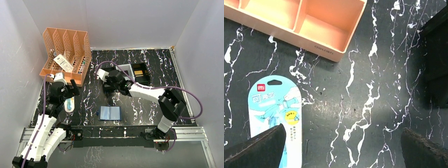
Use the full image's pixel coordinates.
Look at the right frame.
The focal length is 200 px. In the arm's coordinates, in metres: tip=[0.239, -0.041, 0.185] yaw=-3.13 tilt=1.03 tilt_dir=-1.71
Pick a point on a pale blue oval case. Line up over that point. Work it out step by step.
Pale blue oval case: at (274, 119)
Spot straight below the gripper: (317, 132)
Error right in the picture ≈ -0.068 m
Error up in the picture ≈ 0.020 m
Picture right, in the arm's axes = (cos(yaw), sin(yaw)) = (cos(-3.13), sin(-3.13)) = (-1.000, -0.012)
Picture up, in the arm's axes = (-sin(yaw), cos(yaw)) = (0.012, -1.000)
Move = error right × picture right + error up × picture up = -0.068 × (-1.000, -0.012) + 0.020 × (0.012, -1.000) = (0.068, -0.019) m
Target = tip + move = (0.239, -0.041) + (0.068, -0.019) = (0.307, -0.060) m
Length of the move = √(0.068² + (-0.019)²) = 0.071 m
Lined up already (within 0.02 m)? 0.071 ≥ 0.02, so no
